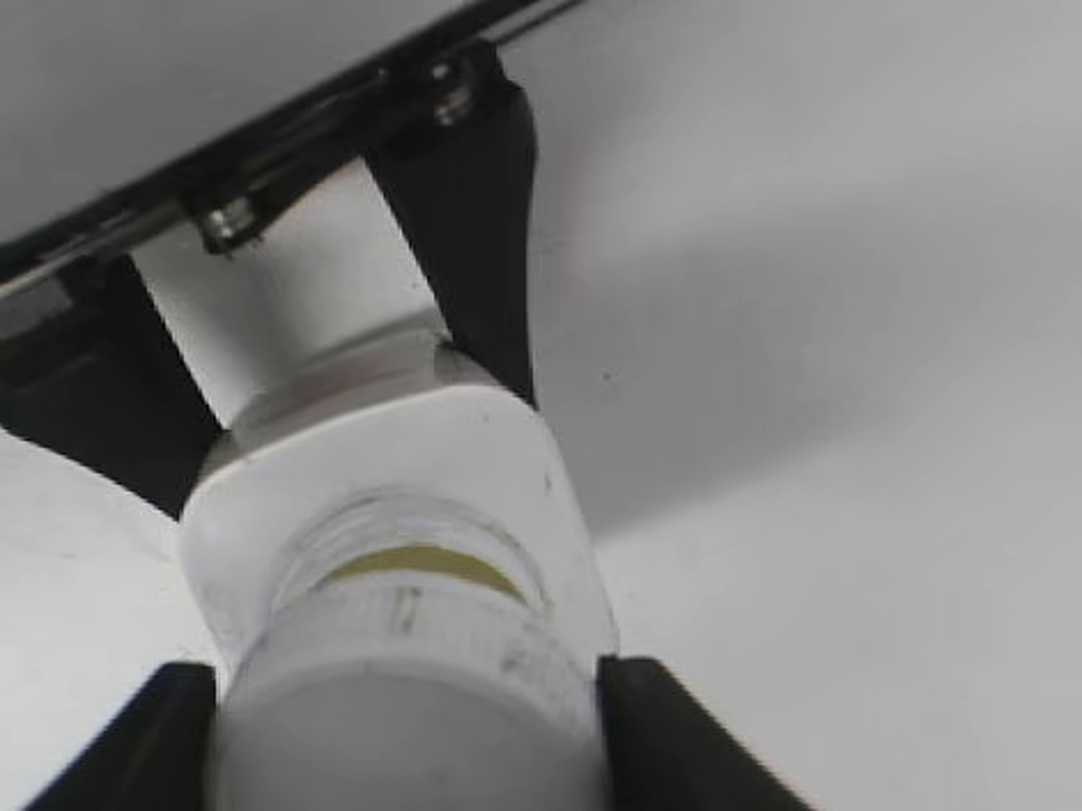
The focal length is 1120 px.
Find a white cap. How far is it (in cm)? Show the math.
Pixel: (407, 779)
Endpoints: (210, 770), (607, 770)
Size in pixels = 607 - 210 = 397 px
Physical size ≈ 3.7 cm
Depth = focal length · physical size / size in pixels = 1120 · 3.7 / 397 = 10.4 cm
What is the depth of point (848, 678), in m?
0.265
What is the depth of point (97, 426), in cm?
17.3
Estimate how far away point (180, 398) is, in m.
0.185
